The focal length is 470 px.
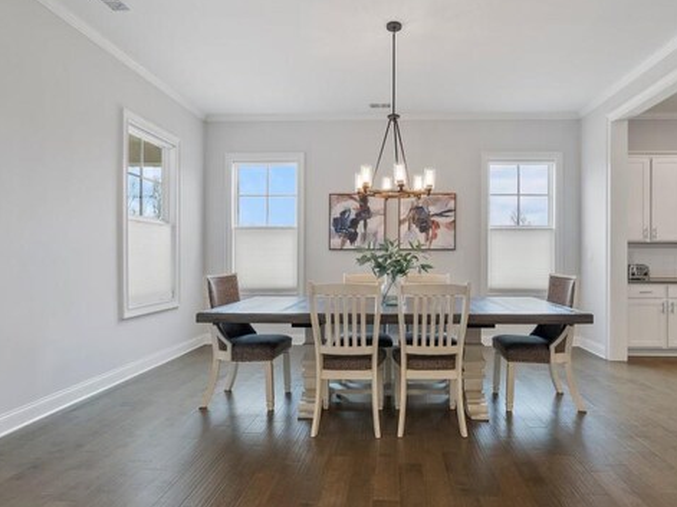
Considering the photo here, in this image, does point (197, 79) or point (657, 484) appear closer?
point (657, 484)

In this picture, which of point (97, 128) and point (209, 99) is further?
point (209, 99)

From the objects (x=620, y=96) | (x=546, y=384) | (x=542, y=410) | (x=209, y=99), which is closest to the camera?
(x=542, y=410)

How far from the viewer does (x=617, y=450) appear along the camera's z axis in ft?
8.23

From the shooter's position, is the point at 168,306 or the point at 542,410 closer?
the point at 542,410

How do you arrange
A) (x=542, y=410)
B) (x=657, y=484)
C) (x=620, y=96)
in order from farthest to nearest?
(x=620, y=96), (x=542, y=410), (x=657, y=484)

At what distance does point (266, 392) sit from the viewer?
11.2ft

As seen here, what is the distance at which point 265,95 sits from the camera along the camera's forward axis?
5.36 m

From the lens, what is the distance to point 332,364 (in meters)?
2.99

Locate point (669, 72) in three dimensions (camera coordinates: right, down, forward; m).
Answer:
(2.80, -1.54, 3.72)

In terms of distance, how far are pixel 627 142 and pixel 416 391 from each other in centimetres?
371

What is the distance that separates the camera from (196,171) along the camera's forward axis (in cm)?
596

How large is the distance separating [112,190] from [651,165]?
18.3ft

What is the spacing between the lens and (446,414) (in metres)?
3.23

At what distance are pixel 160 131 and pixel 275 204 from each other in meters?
1.61

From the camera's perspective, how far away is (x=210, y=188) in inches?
243

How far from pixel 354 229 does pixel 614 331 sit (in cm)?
321

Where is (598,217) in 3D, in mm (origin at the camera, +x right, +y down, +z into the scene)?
(2973, -412, 5060)

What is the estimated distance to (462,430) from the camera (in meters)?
2.78

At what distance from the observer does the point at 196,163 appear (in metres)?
5.97

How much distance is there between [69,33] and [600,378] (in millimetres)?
5219

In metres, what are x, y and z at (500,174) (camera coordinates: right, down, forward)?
(2.08, -1.01, 5.80)

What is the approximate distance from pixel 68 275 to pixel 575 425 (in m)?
3.76
